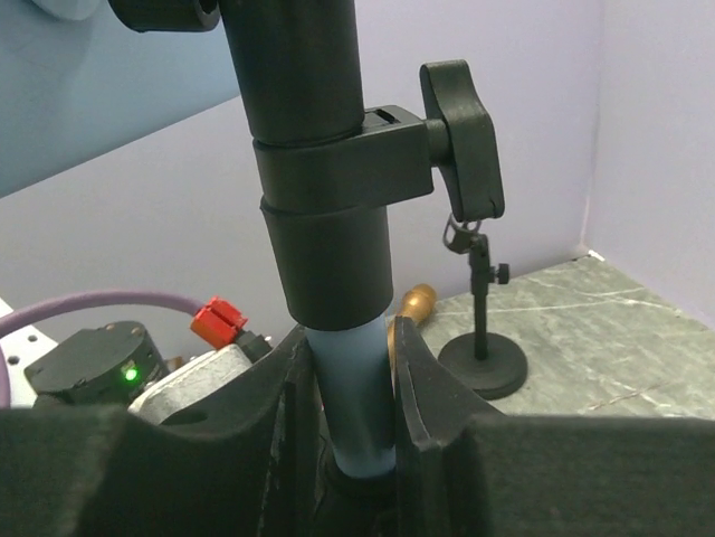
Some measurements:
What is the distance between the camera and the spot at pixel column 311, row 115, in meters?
About 0.083 m.
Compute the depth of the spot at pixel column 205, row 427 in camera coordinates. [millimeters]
Looks like 67 mm.
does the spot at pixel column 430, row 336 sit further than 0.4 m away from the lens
Yes.
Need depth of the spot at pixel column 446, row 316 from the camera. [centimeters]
Its depth is about 73.4 cm.
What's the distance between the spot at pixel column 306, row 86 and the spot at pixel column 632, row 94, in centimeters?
My estimate is 74.1 cm.
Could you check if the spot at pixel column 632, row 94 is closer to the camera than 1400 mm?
Yes.
